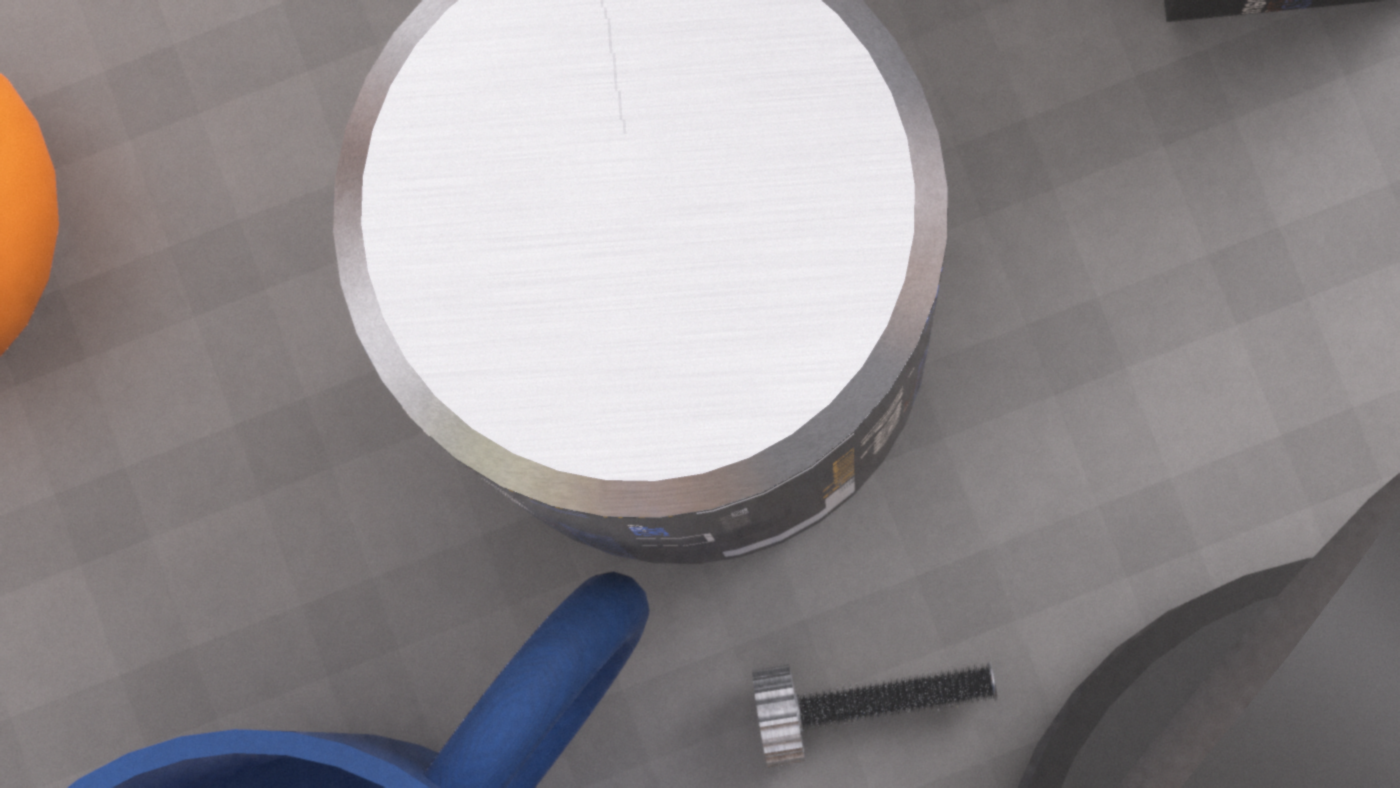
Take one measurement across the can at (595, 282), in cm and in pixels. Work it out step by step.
Physical span ≈ 7.2 cm
Opposite edges: (340, 282), (939, 282)
Span in the image = 939 - 340 = 599 px
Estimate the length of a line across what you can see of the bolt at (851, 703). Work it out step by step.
Physical span ≈ 3.5 cm
Opposite edges: (759, 719), (994, 679)
Span in the image = sqrt((994 - 759)^2 + (719 - 679)^2) = 238 px
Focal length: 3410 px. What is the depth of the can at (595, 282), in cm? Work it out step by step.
Depth = focal length * physical span / span in the image = 3410 * 7.2 / 599 = 41.0 cm
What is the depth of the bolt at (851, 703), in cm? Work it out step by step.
Depth = focal length * physical span / span in the image = 3410 * 3.5 / 238 = 50.1 cm
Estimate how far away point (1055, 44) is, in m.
0.52
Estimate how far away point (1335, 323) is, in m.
0.51
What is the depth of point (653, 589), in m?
0.51
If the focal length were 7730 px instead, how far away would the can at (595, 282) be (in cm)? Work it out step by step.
Depth = focal length * physical span / span in the image = 7730 * 7.2 / 599 = 92.9 cm
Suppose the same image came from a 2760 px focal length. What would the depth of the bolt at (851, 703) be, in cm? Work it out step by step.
Depth = focal length * physical span / span in the image = 2760 * 3.5 / 238 = 40.6 cm
